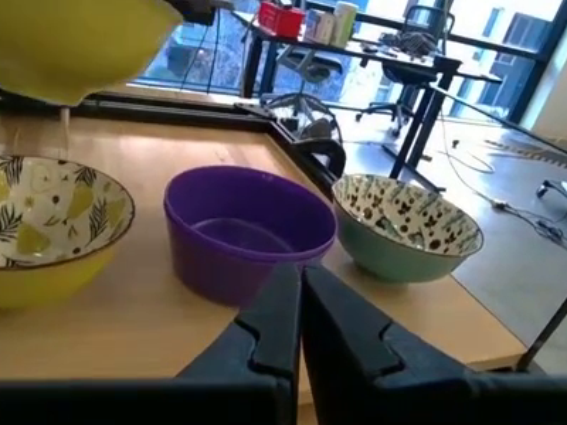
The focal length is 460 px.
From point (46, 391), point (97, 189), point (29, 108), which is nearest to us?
point (46, 391)

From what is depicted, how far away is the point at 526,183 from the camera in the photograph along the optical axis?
3519 millimetres

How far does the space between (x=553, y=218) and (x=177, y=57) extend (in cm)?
274.2

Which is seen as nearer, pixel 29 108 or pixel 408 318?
pixel 408 318

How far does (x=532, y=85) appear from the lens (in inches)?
160.37

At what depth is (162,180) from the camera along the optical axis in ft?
1.69

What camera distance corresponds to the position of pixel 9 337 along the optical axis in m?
0.23

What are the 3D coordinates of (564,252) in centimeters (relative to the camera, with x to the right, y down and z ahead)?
(153.5, 22.0, 258.4)

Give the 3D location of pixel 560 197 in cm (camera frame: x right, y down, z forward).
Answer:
(197.8, -10.9, 337.0)

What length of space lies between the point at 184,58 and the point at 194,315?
3.27m

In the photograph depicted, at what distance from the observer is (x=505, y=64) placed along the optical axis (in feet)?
12.89

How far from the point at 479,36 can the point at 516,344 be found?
4.03m

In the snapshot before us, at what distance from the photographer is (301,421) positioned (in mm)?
267

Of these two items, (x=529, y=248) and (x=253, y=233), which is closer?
(x=253, y=233)

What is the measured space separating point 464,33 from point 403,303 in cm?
395.6

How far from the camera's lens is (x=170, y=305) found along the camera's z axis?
0.28 m

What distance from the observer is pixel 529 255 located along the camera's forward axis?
2.47 meters

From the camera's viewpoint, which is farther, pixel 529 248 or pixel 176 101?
pixel 529 248

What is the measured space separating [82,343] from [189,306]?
0.07 m

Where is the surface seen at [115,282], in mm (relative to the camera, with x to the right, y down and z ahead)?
(-107, 45, 287)

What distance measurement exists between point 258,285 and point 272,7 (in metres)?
2.23

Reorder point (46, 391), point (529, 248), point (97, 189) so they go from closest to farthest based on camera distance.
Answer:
point (46, 391)
point (97, 189)
point (529, 248)

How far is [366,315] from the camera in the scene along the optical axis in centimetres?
7.6
